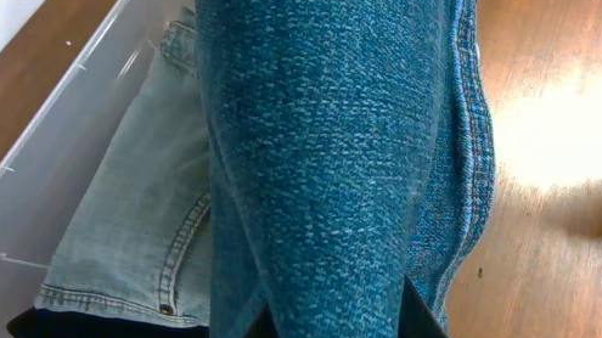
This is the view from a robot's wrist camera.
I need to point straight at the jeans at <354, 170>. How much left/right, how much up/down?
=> Right: 2 mm and up: 36 mm.
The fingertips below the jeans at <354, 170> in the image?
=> Yes.
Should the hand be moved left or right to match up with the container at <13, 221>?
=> Left.
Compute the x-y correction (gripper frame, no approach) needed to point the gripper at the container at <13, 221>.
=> Left: 223 mm and down: 90 mm.
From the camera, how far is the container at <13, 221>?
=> ~260 mm.
